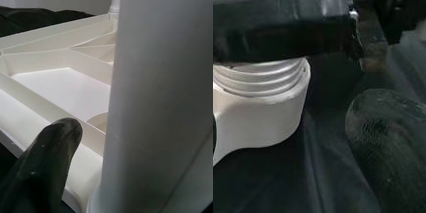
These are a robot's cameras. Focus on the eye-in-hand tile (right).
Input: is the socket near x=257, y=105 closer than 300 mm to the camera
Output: Yes
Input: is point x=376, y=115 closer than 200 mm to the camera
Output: Yes
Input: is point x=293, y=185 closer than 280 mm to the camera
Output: Yes
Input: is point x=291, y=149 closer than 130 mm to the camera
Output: No
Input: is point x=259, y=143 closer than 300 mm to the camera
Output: Yes
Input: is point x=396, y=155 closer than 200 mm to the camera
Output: Yes
